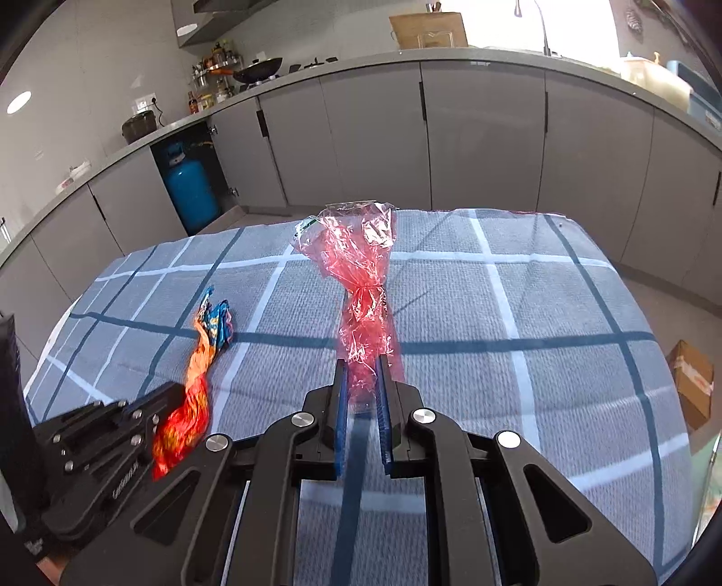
Operator: The surface at (410, 522) is how far from the camera? Measure in centimeters. Roughly is fine. Leave out the unit.
Robot: 11
Operator: How far away from the viewer does the surface at (236, 347) sit? Measure in centimeters. Roughly is fine. Leave out the unit.
Robot: 21
Operator: What distance separates the surface at (378, 515) from the camera? Measure in centimeters. Roughly is fine. Leave out the unit.
Robot: 11
Operator: How far is the surface at (410, 474) to the surface at (394, 66)? Measure in centimeters. Roughly is fine. Leave out the unit.
Robot: 108
Operator: What's the depth to the surface at (386, 416)? Measure in centimeters. Roughly is fine. Leave out the unit.
Robot: 8
